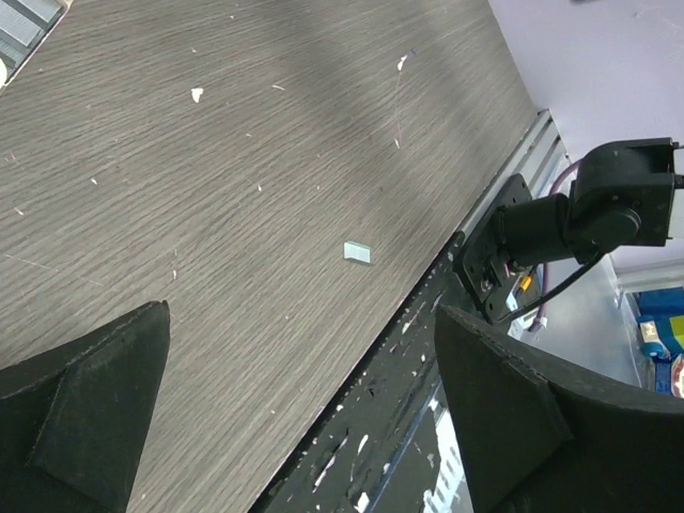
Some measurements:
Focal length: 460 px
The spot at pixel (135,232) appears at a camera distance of 212mm.
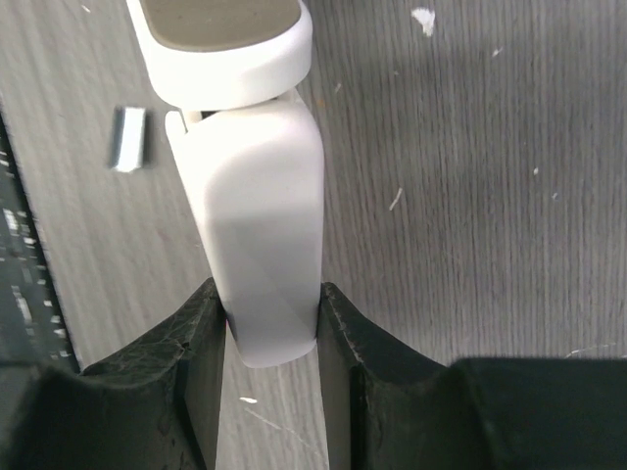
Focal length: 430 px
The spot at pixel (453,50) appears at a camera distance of 155mm.
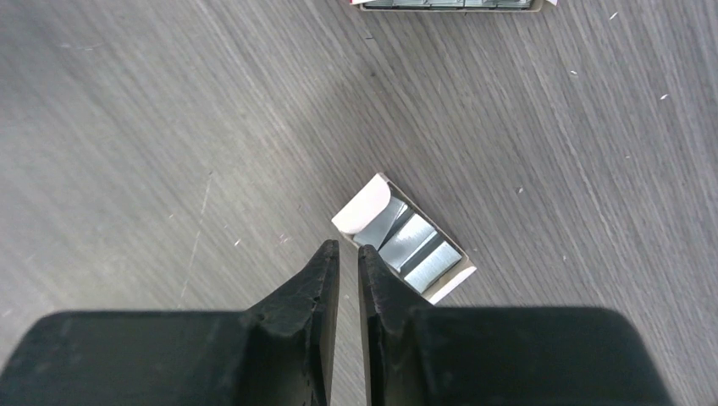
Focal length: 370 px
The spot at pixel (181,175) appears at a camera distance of 167mm.
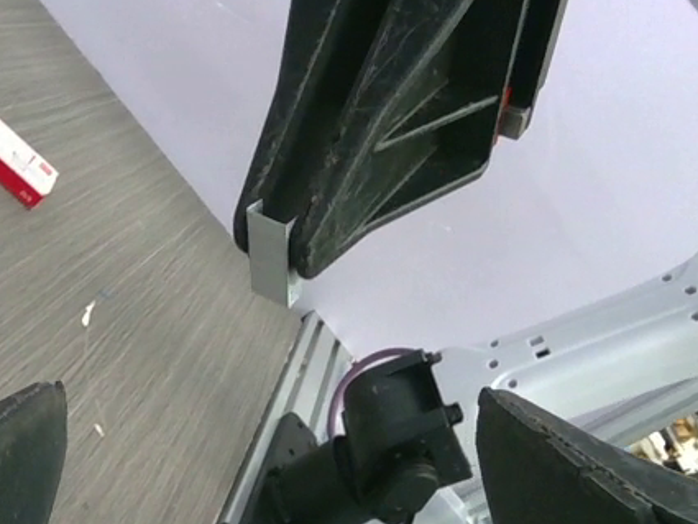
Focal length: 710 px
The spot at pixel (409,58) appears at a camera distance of 175mm.
